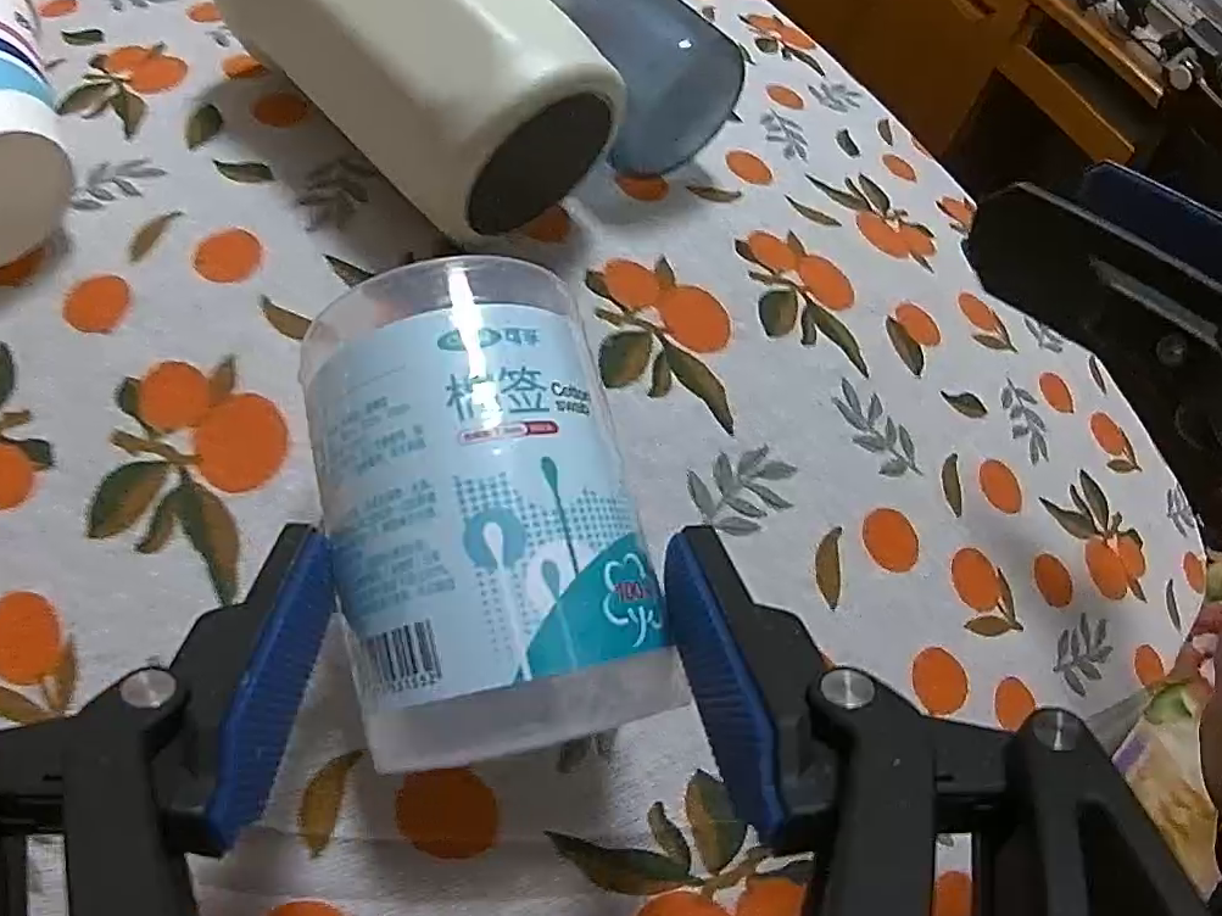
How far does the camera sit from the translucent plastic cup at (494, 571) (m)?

0.102

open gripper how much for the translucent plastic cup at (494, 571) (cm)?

4.7

